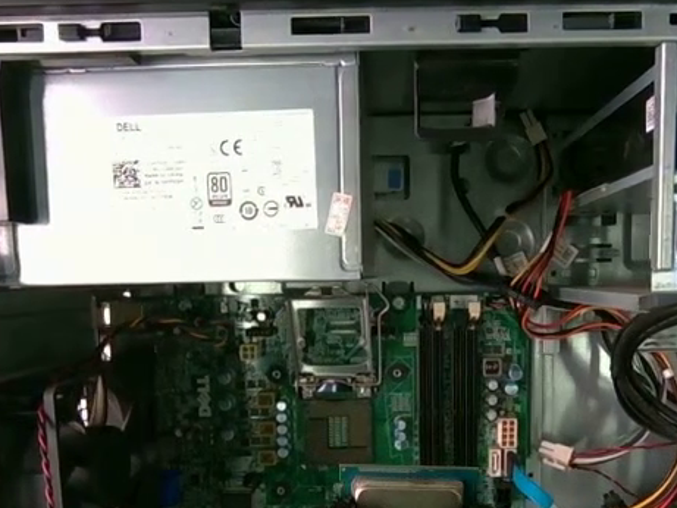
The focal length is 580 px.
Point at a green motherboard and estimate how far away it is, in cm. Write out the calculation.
Location: (266, 442)
Opposite edges: (171, 439), (528, 426)
Span in pixels = sqrt((528 - 171)^2 + (439 - 426)^2) = 357 px
Actual span: about 22.3 cm
Distance = focal length * actual span / span in pixels = 580 * 22.3 / 357 = 36.2 cm
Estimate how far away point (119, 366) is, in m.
0.292
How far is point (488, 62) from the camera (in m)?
0.205
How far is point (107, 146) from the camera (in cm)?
21.0
